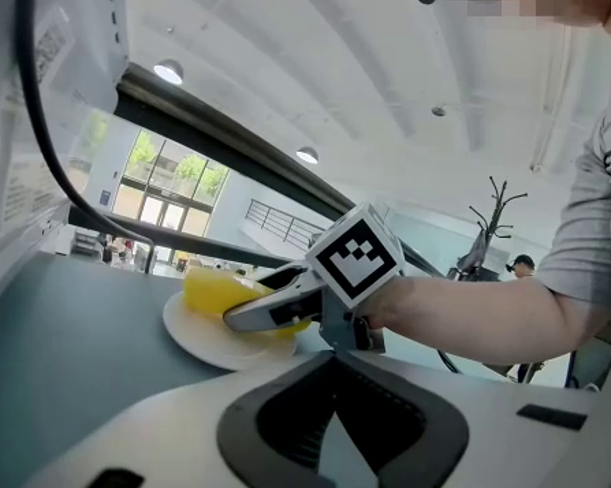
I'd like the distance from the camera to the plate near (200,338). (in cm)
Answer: 19.0
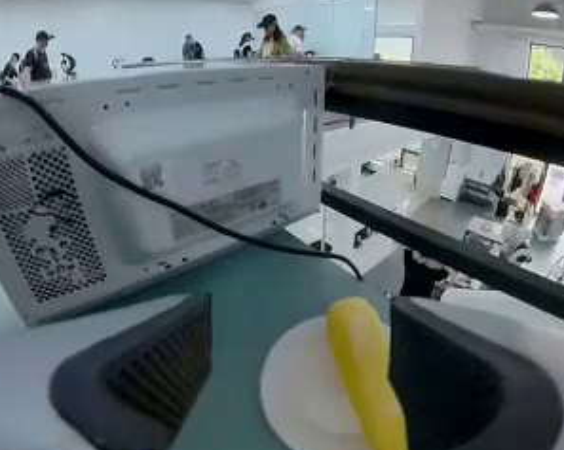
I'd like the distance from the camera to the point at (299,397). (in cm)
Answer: 24.8
